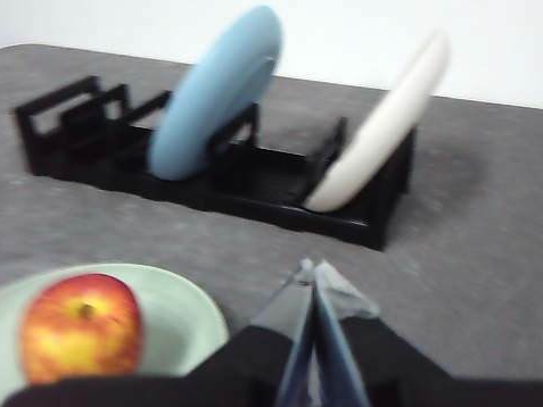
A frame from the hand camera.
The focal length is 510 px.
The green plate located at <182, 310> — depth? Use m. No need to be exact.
around 0.39 m
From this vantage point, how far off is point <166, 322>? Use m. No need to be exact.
around 0.39 m
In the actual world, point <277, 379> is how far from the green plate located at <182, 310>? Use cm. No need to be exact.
around 32 cm
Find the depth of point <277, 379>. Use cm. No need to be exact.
around 8 cm
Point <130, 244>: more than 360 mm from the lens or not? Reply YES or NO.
YES
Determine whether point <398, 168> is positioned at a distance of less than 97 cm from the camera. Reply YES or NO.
YES
